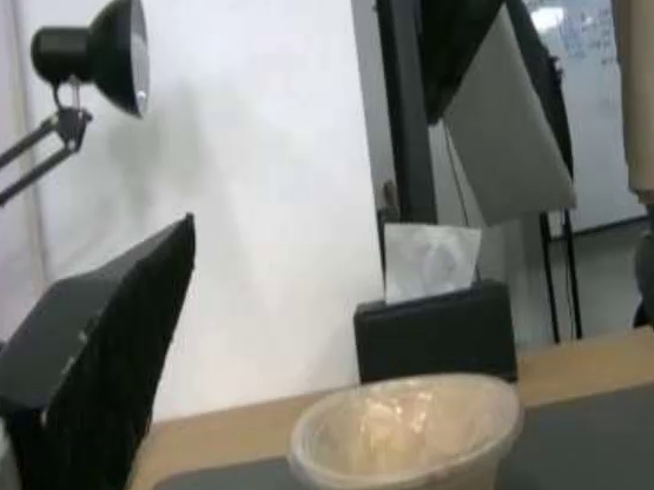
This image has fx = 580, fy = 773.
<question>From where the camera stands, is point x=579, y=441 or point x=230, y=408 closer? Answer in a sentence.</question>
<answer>Point x=579, y=441 is closest.</answer>
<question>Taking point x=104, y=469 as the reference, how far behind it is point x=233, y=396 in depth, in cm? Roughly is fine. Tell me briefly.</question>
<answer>83 centimeters more distance.</answer>
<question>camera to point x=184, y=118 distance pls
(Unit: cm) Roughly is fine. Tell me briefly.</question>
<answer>94 centimeters or so.</answer>
